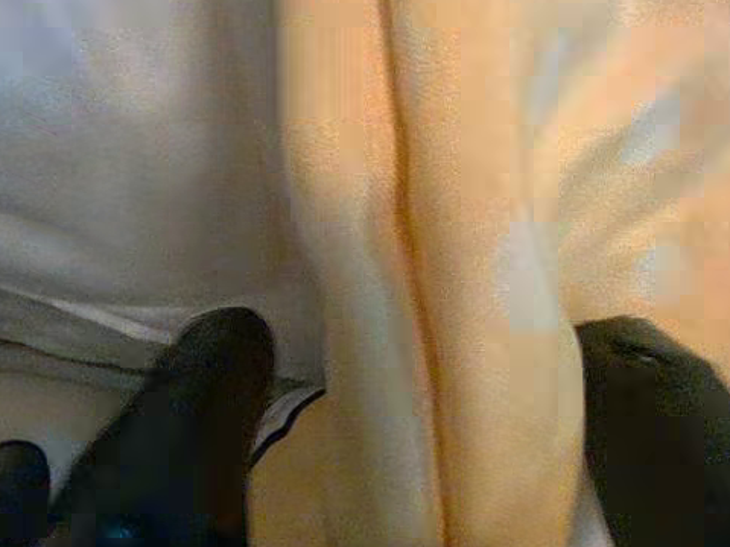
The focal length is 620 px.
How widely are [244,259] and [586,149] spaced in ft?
0.270

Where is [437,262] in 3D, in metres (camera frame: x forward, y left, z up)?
(0.068, -0.008, 0.001)

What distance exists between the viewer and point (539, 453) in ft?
0.239

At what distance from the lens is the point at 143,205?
5.02 inches

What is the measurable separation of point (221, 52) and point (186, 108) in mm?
12

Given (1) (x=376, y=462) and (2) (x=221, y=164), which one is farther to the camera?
(2) (x=221, y=164)

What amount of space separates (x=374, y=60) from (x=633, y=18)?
0.050 metres

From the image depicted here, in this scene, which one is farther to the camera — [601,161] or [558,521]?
[601,161]

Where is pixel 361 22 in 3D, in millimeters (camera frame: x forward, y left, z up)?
(68, 0, 27)

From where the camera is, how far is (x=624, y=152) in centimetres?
9.9

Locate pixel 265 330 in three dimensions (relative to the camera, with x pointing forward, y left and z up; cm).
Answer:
(10.9, 1.7, -1.0)

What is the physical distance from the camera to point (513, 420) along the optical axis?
70mm

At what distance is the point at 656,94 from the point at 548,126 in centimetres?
2.1

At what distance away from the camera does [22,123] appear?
11.3cm

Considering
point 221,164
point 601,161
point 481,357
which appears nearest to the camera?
point 481,357

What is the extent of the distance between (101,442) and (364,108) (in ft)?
0.153

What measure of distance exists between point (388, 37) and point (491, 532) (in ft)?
0.191

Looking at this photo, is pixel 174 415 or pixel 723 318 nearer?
pixel 174 415

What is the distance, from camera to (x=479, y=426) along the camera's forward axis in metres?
0.069

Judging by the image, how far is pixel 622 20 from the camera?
94 millimetres

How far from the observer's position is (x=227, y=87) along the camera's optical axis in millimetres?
111

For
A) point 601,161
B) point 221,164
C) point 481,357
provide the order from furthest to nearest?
point 221,164 > point 601,161 > point 481,357

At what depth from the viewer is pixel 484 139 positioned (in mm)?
67
